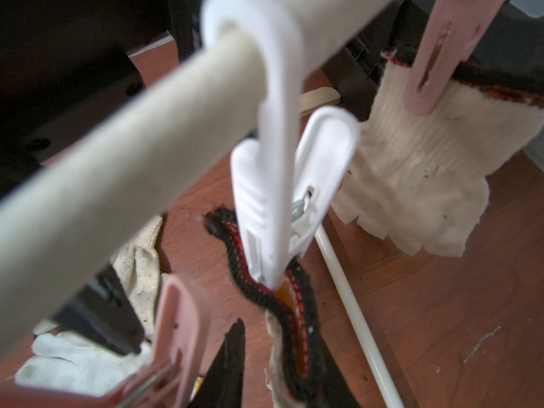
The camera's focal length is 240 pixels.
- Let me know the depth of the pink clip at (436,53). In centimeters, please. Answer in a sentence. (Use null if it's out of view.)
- That's 9.9cm.
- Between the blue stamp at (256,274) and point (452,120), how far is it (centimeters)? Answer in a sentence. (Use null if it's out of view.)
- null
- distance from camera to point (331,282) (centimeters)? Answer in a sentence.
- Point (331,282) sits about 26.9cm away.
